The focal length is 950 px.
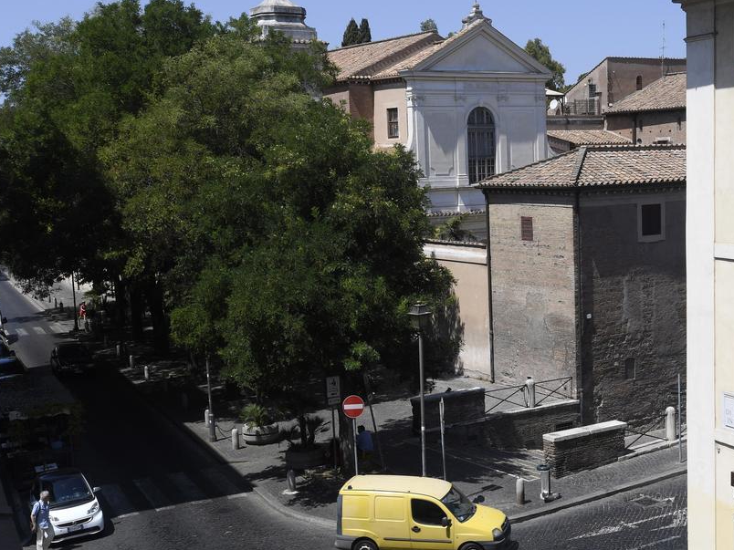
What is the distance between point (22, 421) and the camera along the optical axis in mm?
23528

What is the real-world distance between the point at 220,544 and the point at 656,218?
15.8 metres

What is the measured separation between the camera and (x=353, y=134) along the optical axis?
21.7 metres

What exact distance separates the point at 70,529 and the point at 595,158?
57.4 feet

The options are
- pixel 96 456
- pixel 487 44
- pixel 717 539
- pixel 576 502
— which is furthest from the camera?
pixel 487 44

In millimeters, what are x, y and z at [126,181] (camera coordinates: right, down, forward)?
(-7134, -2760, 28356)

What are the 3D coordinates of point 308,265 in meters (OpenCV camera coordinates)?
(-1.21, -0.19, 19.62)

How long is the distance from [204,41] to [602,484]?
2095cm

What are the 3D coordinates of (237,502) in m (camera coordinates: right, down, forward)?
(-2.86, 5.03, 21.02)

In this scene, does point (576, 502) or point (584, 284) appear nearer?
point (576, 502)

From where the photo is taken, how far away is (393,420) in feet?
89.1

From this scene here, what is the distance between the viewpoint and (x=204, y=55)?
2985cm

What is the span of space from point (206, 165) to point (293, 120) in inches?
120

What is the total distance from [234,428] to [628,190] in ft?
41.4

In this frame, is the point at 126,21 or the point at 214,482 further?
the point at 126,21

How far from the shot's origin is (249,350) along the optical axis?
63.2ft

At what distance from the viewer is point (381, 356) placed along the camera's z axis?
2125 centimetres

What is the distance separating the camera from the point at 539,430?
25623 millimetres

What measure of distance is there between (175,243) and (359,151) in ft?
27.3

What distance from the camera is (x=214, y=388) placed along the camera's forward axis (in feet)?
106

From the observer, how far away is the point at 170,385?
32.2 metres

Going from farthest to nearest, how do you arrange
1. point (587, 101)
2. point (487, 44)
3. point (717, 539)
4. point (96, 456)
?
point (587, 101) > point (487, 44) > point (96, 456) > point (717, 539)

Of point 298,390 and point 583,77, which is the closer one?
point 298,390
